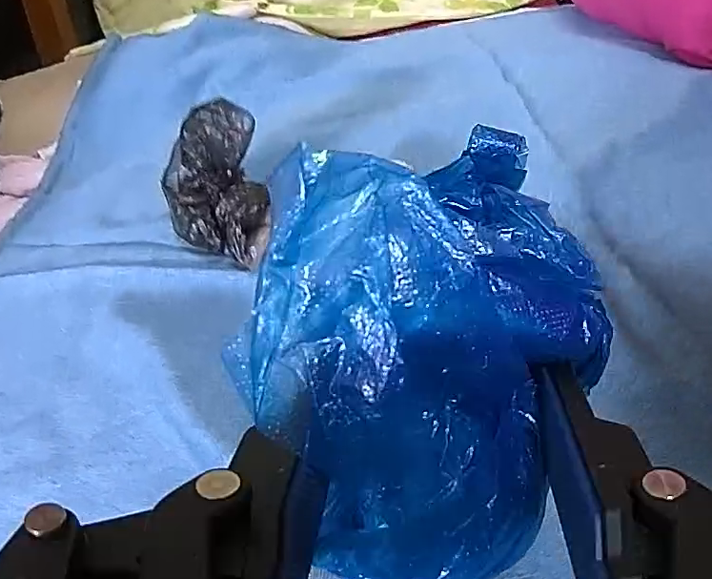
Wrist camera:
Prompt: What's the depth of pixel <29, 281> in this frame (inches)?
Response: 18.4 in.

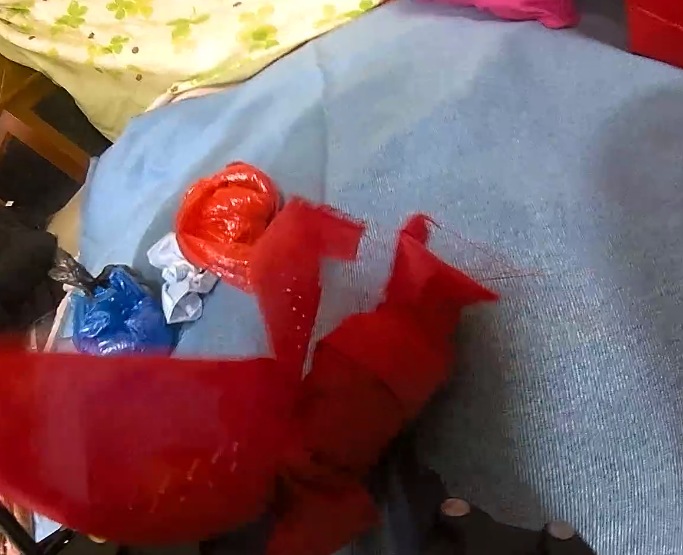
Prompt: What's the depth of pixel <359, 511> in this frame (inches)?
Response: 3.5 in.

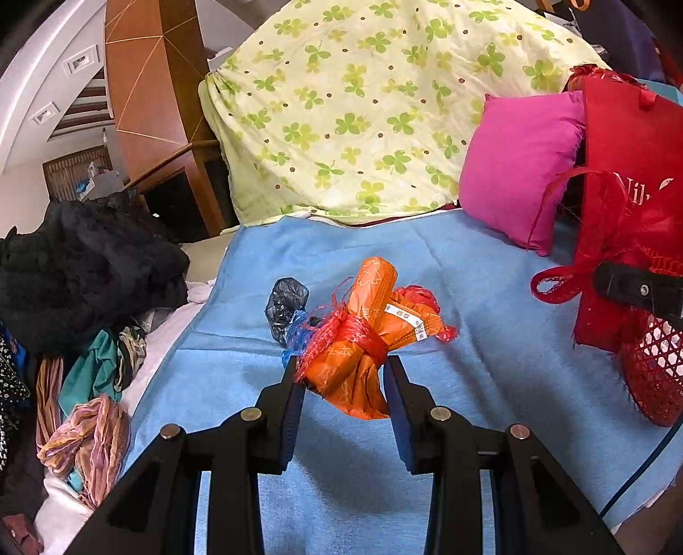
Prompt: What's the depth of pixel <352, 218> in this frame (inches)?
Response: 34.5 in.

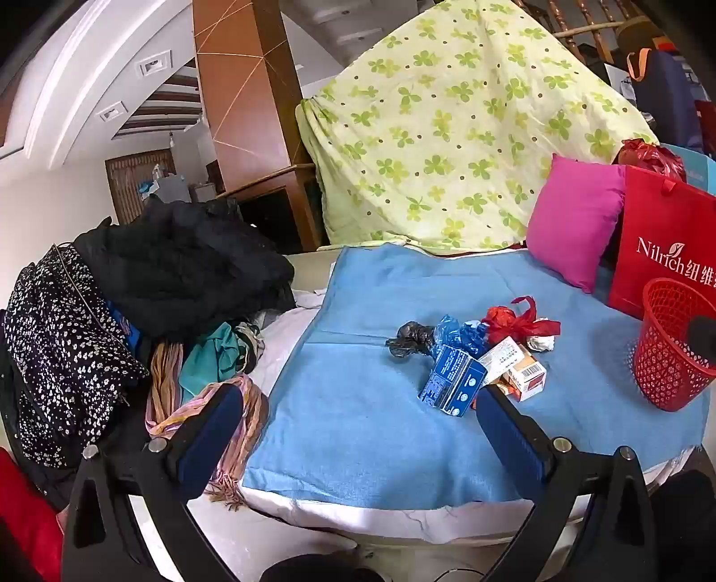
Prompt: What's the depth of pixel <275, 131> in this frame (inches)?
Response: 39.4 in.

